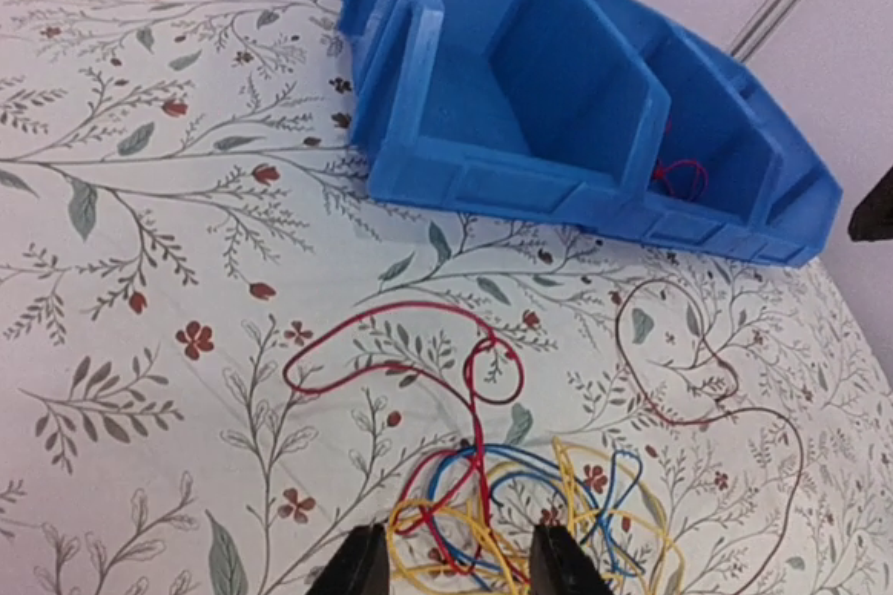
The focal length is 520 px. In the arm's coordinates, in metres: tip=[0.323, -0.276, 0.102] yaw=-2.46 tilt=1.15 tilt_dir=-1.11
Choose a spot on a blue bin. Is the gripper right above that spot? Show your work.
Blue bin: at (527, 91)
Going straight down, the gripper lands at: (335, 578)
Offset right in the picture ≈ 0.091 m
Offset up in the picture ≈ 0.330 m
Picture right, in the arm's axes = (cos(yaw), sin(yaw)) = (cos(-2.46), sin(-2.46)) = (-0.777, -0.630)
Picture up, in the arm's axes = (-sin(yaw), cos(yaw)) = (0.630, -0.777)
Move = offset right × picture right + offset up × picture up = 0.091 × (-0.777, -0.630) + 0.330 × (0.630, -0.777) = (0.137, -0.314) m
Goal = tip + move = (0.323, -0.276) + (0.137, -0.314) = (0.460, -0.590) m
Distance to move = √(0.137² + (-0.314)²) = 0.343 m
Lined up (within 0.02 m)? 0.343 ≥ 0.02, so no
